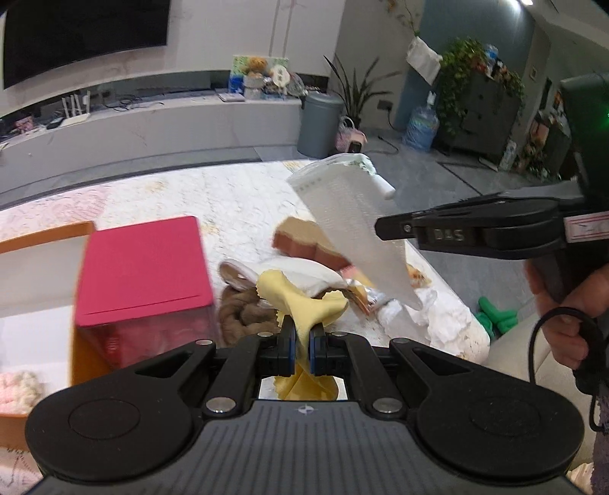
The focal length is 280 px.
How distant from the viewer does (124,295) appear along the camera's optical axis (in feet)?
0.649

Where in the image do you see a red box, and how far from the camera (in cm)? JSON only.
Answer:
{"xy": [144, 274], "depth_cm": 21.7}

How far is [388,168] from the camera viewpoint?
1864mm

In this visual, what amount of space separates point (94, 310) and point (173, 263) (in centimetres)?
8.3

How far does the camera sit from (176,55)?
1.353 m

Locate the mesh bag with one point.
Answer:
(353, 228)

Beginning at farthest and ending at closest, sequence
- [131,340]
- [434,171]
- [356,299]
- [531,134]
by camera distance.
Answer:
[531,134] → [434,171] → [356,299] → [131,340]

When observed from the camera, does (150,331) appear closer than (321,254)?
Yes

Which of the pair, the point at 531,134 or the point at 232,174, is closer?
the point at 232,174

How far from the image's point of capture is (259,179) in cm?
60.9

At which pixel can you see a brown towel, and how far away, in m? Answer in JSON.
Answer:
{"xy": [247, 312], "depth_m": 0.288}

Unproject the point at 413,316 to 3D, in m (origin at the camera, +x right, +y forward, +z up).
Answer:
(0.140, 0.338, -0.075)

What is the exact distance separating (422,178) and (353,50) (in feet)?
3.773

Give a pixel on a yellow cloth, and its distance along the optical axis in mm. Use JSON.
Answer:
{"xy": [300, 300], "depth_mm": 139}

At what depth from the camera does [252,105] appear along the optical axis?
159.7 centimetres

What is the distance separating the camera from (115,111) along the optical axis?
1316 millimetres

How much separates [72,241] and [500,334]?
1.202 m

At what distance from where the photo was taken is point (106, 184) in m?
0.522

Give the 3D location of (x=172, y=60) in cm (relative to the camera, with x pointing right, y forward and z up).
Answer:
(-85.1, 136.6, 128.6)

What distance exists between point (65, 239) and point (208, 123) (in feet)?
5.226

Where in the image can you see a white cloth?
(304, 274)

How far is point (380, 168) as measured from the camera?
182.5 cm
